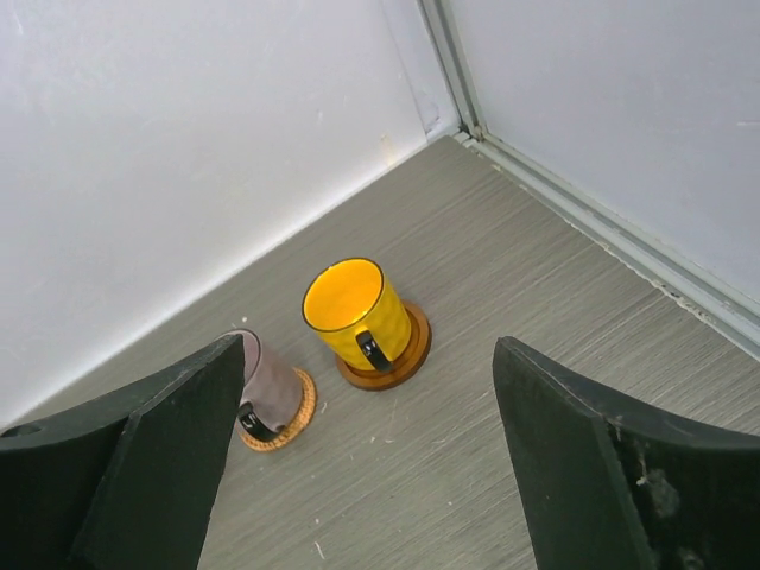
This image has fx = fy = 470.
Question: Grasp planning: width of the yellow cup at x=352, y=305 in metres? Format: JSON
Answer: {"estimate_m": 0.113}

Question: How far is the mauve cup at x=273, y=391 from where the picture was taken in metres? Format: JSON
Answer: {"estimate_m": 0.450}

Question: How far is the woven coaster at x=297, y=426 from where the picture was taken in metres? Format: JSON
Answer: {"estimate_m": 0.482}

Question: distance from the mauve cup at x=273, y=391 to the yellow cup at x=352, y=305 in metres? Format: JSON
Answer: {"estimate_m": 0.115}

